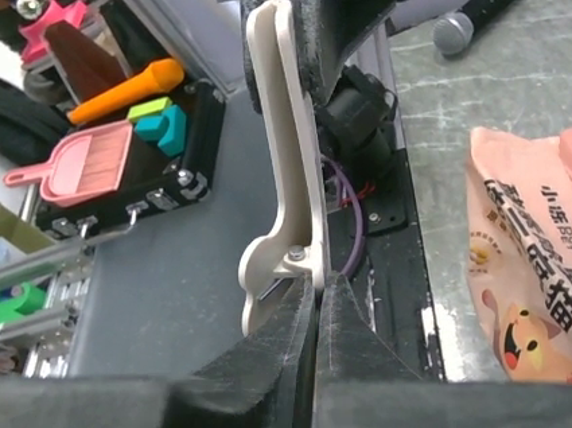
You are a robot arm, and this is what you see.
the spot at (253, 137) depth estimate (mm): 810
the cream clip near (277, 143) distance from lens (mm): 137
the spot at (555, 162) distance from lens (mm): 398
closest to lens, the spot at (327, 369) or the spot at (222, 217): spot at (327, 369)
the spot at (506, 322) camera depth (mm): 379
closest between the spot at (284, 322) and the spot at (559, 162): spot at (284, 322)
